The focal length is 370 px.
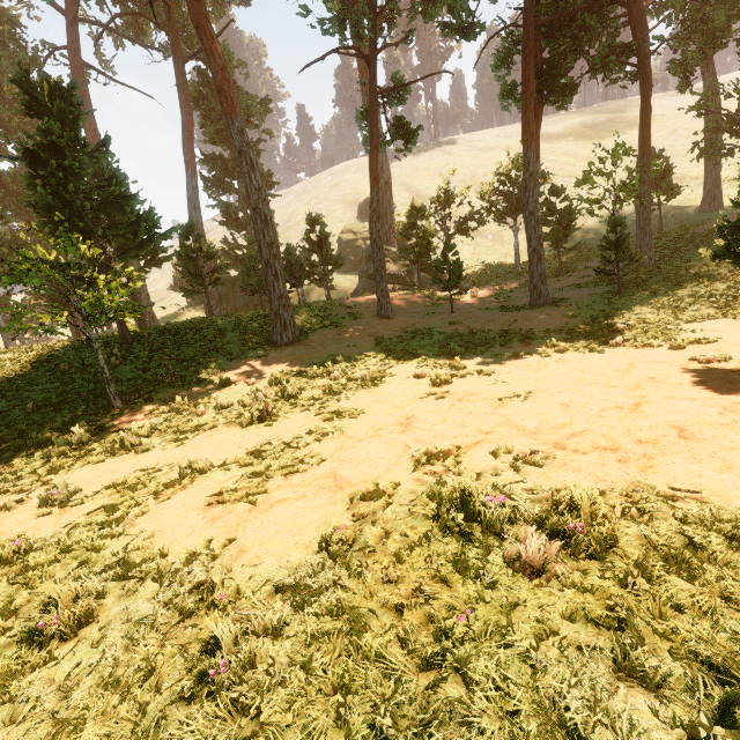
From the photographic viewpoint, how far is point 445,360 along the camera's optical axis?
12883mm

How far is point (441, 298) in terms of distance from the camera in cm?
2356

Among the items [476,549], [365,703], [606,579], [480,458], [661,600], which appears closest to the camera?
[365,703]

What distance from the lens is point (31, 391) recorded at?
543 inches

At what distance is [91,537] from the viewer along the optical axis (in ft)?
16.1

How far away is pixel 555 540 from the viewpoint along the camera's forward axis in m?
3.33

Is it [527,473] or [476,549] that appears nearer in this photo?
[476,549]

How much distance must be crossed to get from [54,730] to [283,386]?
31.4 ft

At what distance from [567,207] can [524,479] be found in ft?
86.9

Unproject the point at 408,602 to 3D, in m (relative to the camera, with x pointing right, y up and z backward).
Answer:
(0.30, -1.79, -2.85)

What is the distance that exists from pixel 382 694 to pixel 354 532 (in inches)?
66.1

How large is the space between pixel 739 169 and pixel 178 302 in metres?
58.9

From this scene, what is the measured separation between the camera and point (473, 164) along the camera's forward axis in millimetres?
59062

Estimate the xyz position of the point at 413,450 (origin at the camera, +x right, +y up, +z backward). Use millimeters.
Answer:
(691, -1280, -5895)

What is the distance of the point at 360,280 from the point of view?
32344 mm

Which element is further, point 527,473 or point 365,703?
point 527,473

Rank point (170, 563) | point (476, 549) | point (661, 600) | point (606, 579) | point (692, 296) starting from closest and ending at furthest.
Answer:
point (661, 600), point (606, 579), point (476, 549), point (170, 563), point (692, 296)

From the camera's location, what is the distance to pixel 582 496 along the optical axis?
351cm

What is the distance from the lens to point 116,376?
14.5m

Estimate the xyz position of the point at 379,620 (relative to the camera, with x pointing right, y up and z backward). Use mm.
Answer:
(76, -1946, -2877)

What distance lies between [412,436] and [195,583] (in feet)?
12.6

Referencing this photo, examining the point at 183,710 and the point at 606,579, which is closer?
the point at 183,710

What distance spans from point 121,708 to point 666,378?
418 inches
